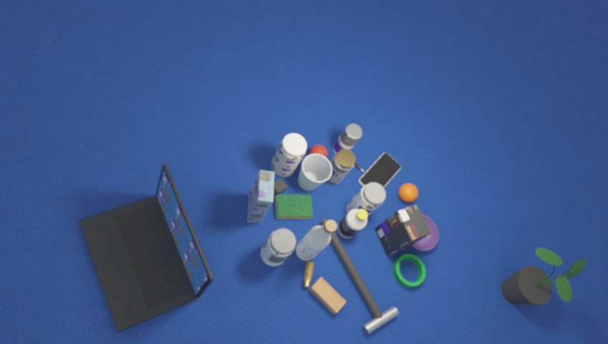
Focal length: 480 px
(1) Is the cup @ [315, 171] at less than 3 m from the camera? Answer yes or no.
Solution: yes
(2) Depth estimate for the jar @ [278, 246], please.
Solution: 1.24 m
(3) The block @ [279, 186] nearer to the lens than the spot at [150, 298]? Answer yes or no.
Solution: no
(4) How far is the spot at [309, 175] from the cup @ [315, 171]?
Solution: 0.02 m
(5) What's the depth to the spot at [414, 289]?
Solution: 1.44 m
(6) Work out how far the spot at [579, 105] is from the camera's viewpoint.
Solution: 1.97 m
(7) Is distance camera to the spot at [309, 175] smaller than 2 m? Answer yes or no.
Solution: yes
